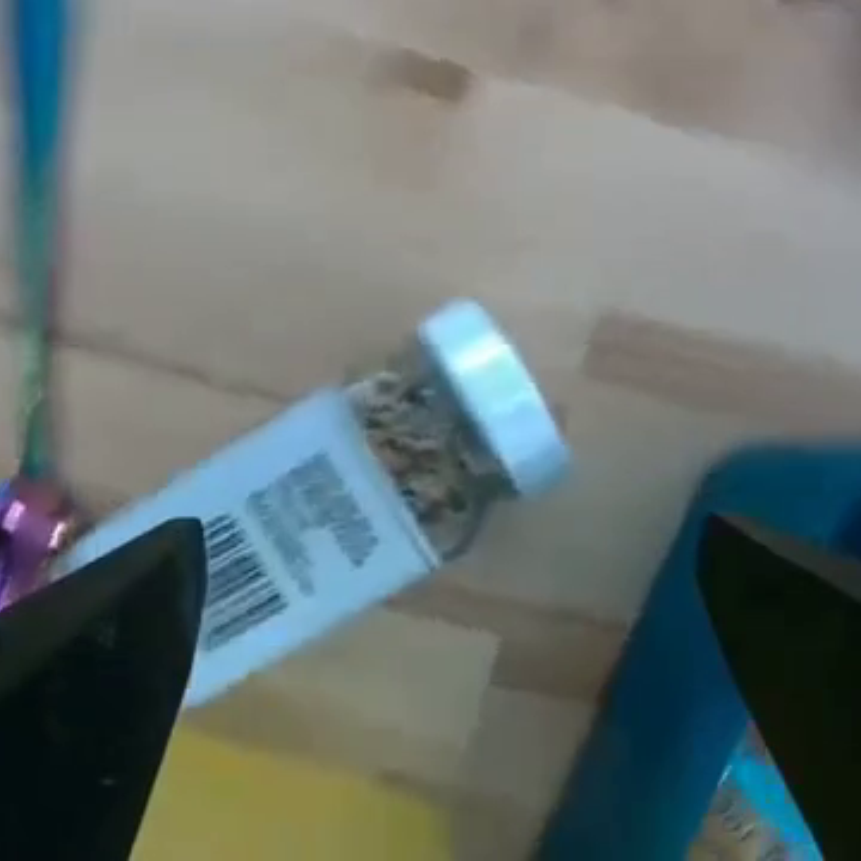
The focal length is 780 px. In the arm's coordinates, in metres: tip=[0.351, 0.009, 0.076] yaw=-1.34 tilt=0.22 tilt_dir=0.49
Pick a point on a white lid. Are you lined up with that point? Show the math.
White lid: pixel (479, 362)
Where the gripper would land: (465, 489)
Offset right in the image ≈ 0.003 m
Offset up in the image ≈ 0.024 m
Image right, in the arm's axes = (cos(yaw), sin(yaw)) = (cos(-1.34), sin(-1.34)) = (0.229, -0.973)
Image up, in the arm's axes = (-sin(yaw), cos(yaw)) = (0.973, 0.229)
Move = offset right × image right + offset up × image up = 0.003 × (0.229, -0.973) + 0.024 × (0.973, 0.229) = (0.024, 0.003) m
Target = tip + move = (0.351, 0.009) + (0.024, 0.003) = (0.375, 0.012) m
Length of the move = √(0.024² + 0.003²) = 0.024 m
Lined up (within 0.02 m)? 0.024 ≥ 0.02, so no
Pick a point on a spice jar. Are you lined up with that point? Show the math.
Spice jar: pixel (350, 493)
Where the gripper would land: (465, 489)
Offset right in the image ≈ -0.022 m
Offset up in the image ≈ -0.001 m
Image right, in the arm's axes = (cos(yaw), sin(yaw)) = (cos(-1.34), sin(-1.34)) = (0.229, -0.973)
Image up, in the arm's axes = (-sin(yaw), cos(yaw)) = (0.973, 0.229)
Move = offset right × image right + offset up × image up = -0.022 × (0.229, -0.973) + (-0.001) × (0.973, 0.229) = (-0.006, 0.021) m
Target = tip + move = (0.351, 0.009) + (-0.006, 0.021) = (0.345, 0.030) m
Length of the move = √((-0.006)² + 0.021²) = 0.022 m
Lined up (within 0.02 m)? 0.022 ≥ 0.02, so no
